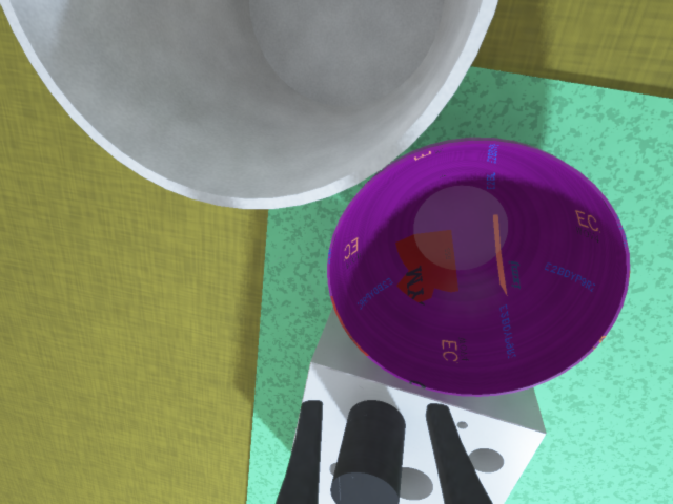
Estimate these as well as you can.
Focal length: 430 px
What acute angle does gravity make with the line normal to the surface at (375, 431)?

90°

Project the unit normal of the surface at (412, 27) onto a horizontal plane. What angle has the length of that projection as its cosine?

90°

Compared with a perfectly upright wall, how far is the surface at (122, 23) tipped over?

3°

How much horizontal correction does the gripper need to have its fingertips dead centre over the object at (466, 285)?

3 cm

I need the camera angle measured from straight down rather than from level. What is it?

28°

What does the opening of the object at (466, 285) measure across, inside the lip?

10 cm

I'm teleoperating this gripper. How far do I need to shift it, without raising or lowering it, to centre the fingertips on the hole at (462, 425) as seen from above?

8 cm

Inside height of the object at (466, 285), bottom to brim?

6 cm

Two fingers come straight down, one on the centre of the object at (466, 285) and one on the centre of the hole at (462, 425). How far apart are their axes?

7 cm

